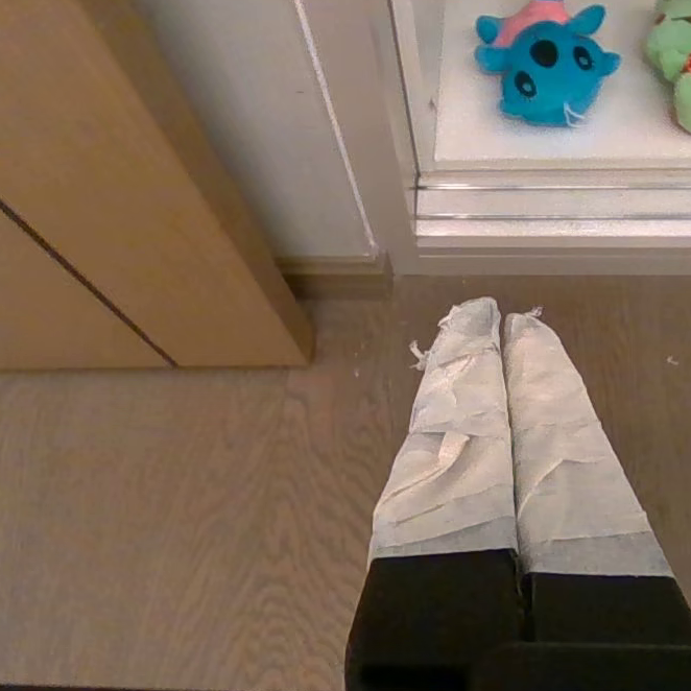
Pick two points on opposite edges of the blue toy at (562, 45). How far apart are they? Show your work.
Real span ≈ 15.4 cm
Opposite edges: (502, 89), (603, 17)
Span in pixels = √((603 − 502)² + (89 − 17)²) = 124 px
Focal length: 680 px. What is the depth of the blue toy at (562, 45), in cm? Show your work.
Depth = focal length × real span ÷ span in pixels = 680 × 15.4 ÷ 124 = 84.5 cm
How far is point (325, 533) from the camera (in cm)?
74.4
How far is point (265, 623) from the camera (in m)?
0.71
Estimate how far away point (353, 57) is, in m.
0.55
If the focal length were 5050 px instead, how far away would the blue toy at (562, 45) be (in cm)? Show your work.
Depth = focal length × real span ÷ span in pixels = 5050 × 15.4 ÷ 124 = 627.2 cm
